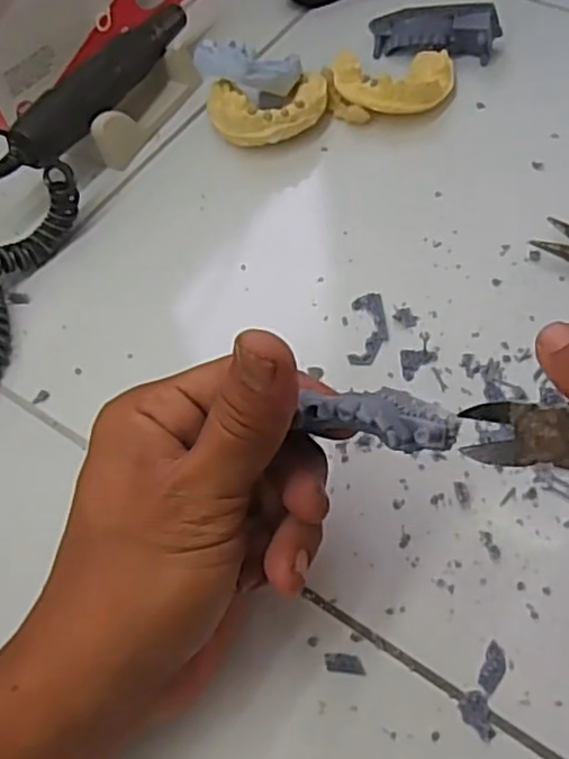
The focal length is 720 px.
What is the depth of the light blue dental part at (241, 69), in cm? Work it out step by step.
Edge pixels: (193, 56), (300, 81)
Physical size ≈ 6.3 cm
Apparent size = sqrt((300 - 193)^2 + (81 - 56)^2) = 110 px
Depth = focal length * physical size / apparent size = 720 * 6.3 / 110 = 41.2 cm
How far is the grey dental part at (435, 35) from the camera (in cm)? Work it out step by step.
Edge pixels: (371, 34), (502, 34)
Physical size ≈ 8.2 cm
Apparent size = 502 - 371 = 131 px
Depth = focal length * physical size / apparent size = 720 * 8.2 / 131 = 45.1 cm
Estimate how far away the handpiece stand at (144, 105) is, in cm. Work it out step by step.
Edge pixels: (191, 52), (99, 159)
Physical size ≈ 8.5 cm
Apparent size = sqrt((191 - 99)^2 + (159 - 52)^2) = 141 px
Depth = focal length * physical size / apparent size = 720 * 8.5 / 141 = 43.4 cm
